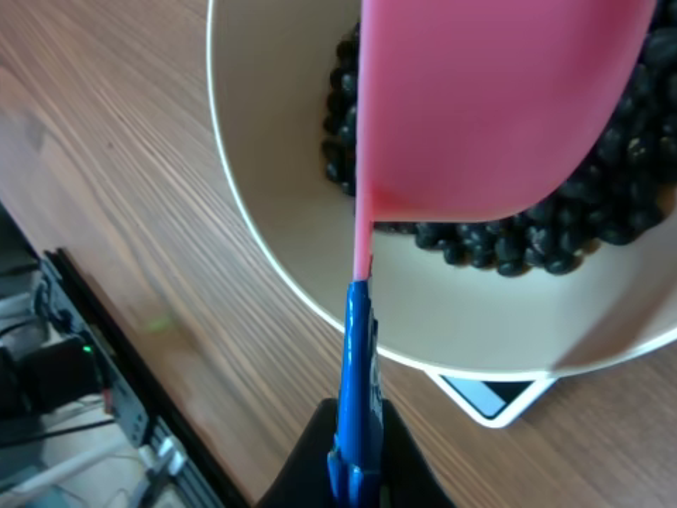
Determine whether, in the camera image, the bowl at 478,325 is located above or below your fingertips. Above
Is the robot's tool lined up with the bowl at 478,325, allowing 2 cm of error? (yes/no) No
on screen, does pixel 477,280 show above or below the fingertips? Above
